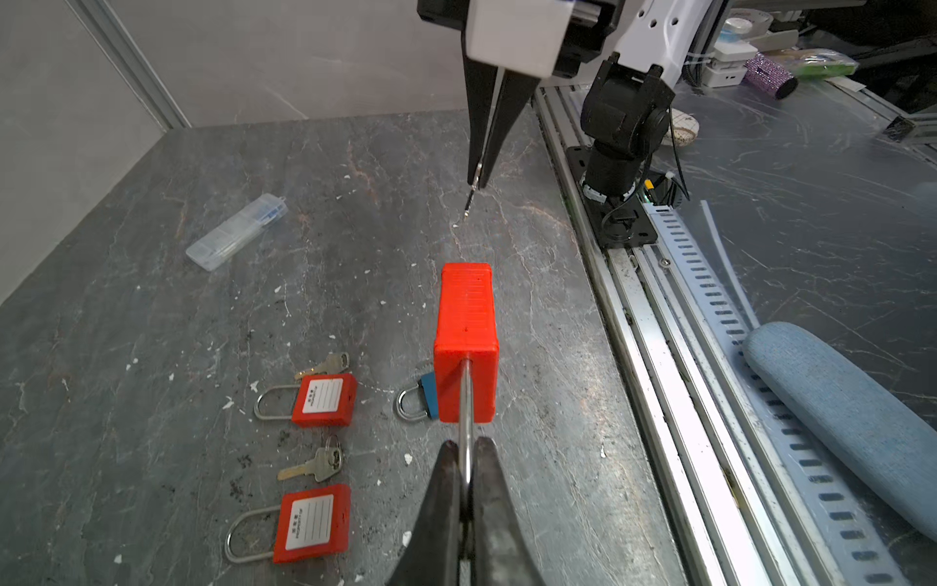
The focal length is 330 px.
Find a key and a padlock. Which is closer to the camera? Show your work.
Key: at (336, 363), depth ~ 32.7 cm
Padlock: at (314, 523), depth ~ 23.6 cm
Compare the depths: 23.6 < 32.7
Closer to the camera: padlock
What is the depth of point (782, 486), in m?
0.248
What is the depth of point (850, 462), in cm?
24.3
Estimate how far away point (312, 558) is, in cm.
24.0
